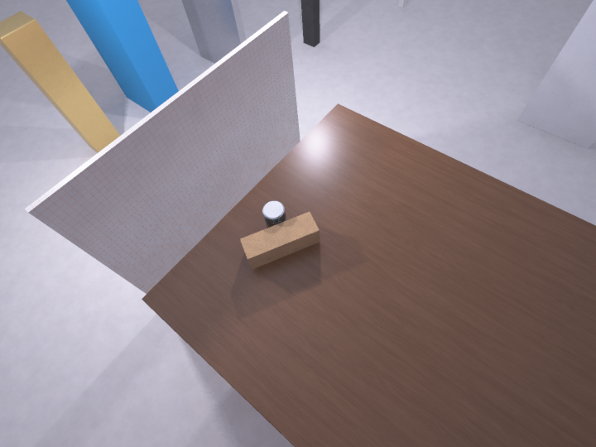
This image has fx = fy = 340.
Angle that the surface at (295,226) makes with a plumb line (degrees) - 90°
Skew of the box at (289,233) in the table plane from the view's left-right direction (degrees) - 23°
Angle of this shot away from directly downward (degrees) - 30°
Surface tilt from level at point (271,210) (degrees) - 0°
